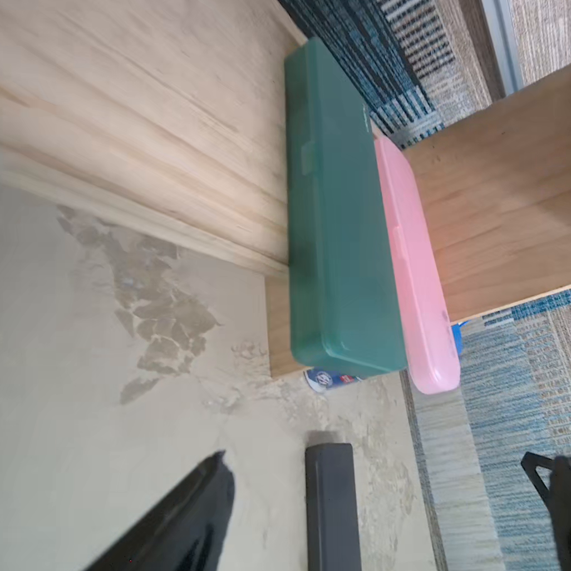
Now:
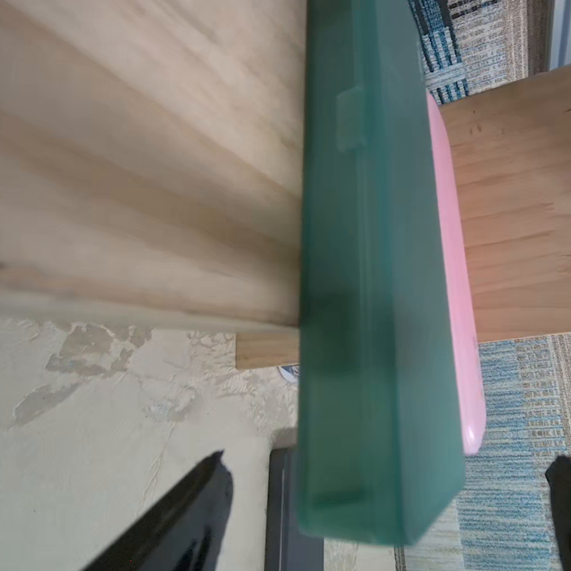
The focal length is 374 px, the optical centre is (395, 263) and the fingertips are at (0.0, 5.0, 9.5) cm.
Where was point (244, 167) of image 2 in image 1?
[256, 189]
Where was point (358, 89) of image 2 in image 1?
[312, 142]
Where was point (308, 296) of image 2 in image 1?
[292, 251]
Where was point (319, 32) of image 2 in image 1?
[292, 116]
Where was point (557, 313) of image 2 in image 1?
[510, 286]
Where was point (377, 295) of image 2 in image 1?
[324, 242]
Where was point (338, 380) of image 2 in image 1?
[304, 286]
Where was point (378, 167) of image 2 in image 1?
[321, 180]
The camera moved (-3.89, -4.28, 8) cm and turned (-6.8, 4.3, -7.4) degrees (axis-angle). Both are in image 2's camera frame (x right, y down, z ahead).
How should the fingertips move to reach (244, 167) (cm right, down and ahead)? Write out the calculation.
Match in image 1: (256, 189)
Lens distortion: small, but non-square pixels can throw off triangulation
Depth ≈ 8.0 cm
Right of the camera ≈ -3.2 cm
Down from the camera ≈ -1.9 cm
Offset = (right, down, depth) − fingertips = (-3.2, -1.9, 8.0) − (0.0, 5.0, 9.5) = (-3.2, -6.9, -1.5) cm
If I closed now, would that point be between the fingertips? no
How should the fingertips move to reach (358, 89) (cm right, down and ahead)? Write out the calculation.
Match in image 1: (312, 142)
Lens distortion: small
Without the rotation = (312, 142) rotated by (6.8, -4.3, 7.4) degrees = (298, 76)
Disparity in x = 298 − 358 = -60 px
Pixels from centre = 298 − 395 = -97 px
Depth = (focal length × move right − pixels from centre × move ahead) ÷ disparity = (374 × (-3.89) − (-97) × 8) ÷ (-60) = (-1454.86 − (-776)) ÷ (-60) = -678.86 ÷ (-60) = 11.3 cm
Right of the camera ≈ -1.1 cm
Down from the camera ≈ -4.9 cm
Offset = (right, down, depth) − fingertips = (-1.1, -4.9, 11.3) − (0.0, 5.0, 9.5) = (-1.1, -9.9, 1.8) cm
If I closed now, would that point be between the fingertips? no
